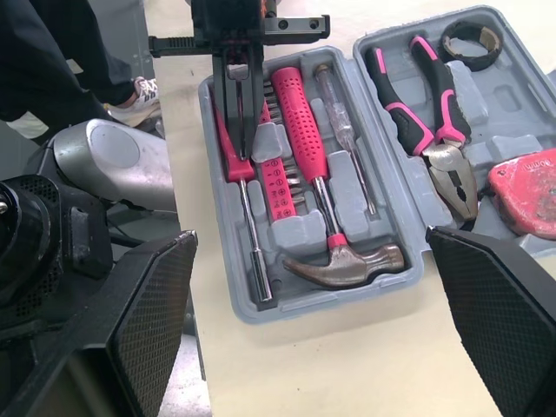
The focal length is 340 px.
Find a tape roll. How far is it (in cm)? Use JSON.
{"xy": [466, 30], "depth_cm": 27.6}
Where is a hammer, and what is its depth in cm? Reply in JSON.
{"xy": [348, 269], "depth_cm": 21.3}
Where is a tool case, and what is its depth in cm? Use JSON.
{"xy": [506, 100], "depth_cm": 25.4}
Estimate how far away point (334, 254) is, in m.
0.216
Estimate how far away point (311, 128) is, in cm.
25.3
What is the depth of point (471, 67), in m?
0.265
